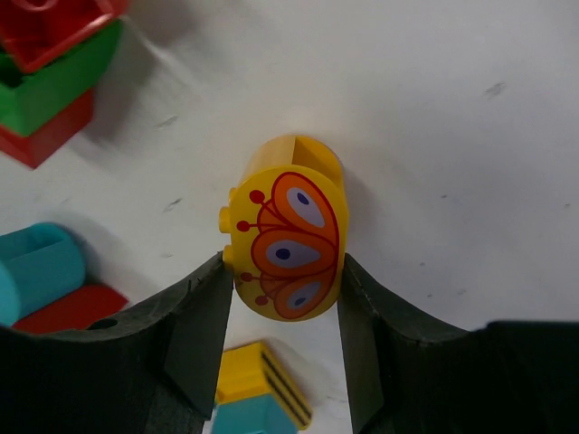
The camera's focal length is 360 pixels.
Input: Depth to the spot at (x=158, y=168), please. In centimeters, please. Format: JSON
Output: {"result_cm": 14.9}
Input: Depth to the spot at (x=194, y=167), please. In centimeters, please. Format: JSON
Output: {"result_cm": 14.7}
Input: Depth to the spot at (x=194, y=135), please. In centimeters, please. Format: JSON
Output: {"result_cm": 14.1}
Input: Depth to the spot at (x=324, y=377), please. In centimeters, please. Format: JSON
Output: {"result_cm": 20.2}
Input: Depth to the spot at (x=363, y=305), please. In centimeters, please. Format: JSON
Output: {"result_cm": 8.8}
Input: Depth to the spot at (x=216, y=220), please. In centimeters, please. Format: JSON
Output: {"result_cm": 15.8}
